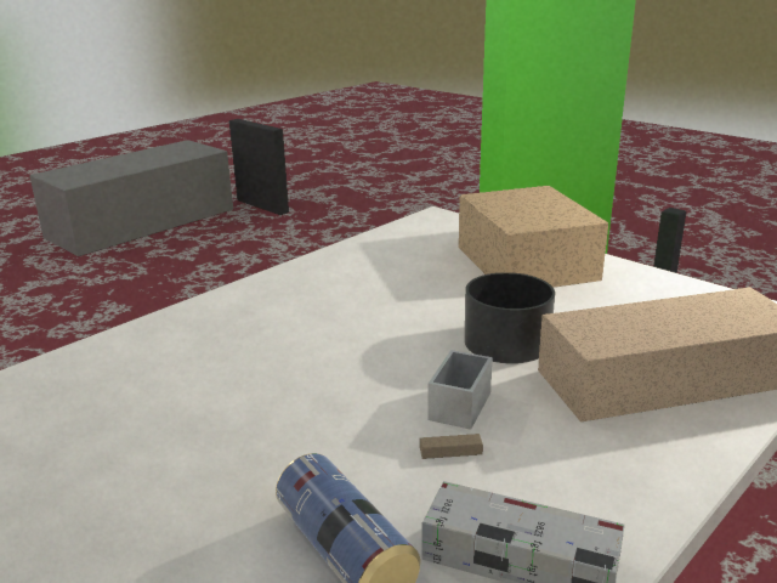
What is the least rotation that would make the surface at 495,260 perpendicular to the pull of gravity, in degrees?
roughly 90°
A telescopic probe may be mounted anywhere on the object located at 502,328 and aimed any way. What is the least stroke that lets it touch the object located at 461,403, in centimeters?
roughly 6.2 centimeters
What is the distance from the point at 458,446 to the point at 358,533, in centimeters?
roughly 17.9 centimeters
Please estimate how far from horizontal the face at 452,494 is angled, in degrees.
roughly 0°
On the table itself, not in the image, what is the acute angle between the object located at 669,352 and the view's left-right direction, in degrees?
roughly 14°
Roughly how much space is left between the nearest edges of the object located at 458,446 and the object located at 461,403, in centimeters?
roughly 2.3 centimeters
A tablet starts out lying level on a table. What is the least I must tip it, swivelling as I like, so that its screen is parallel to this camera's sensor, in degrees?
roughly 65°
